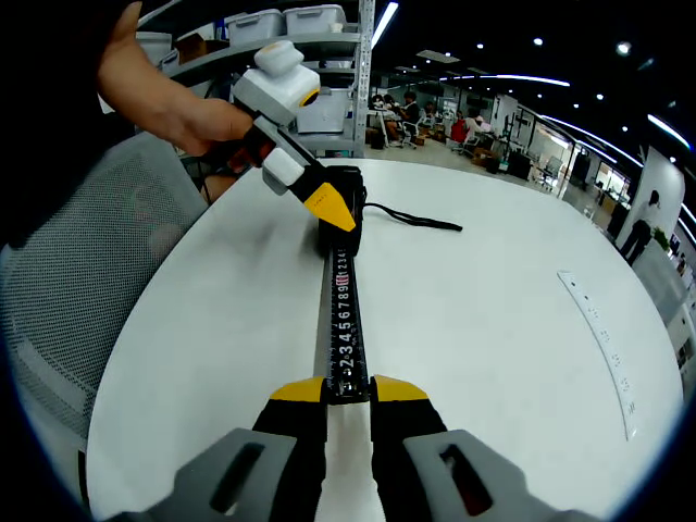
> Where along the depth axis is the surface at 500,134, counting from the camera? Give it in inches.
154.8 inches
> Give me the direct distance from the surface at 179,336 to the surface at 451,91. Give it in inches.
271.8 inches
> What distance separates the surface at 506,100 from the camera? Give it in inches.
147.0 inches
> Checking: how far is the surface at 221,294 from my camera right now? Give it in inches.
7.9 inches
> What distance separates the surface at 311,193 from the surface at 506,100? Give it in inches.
271.2 inches
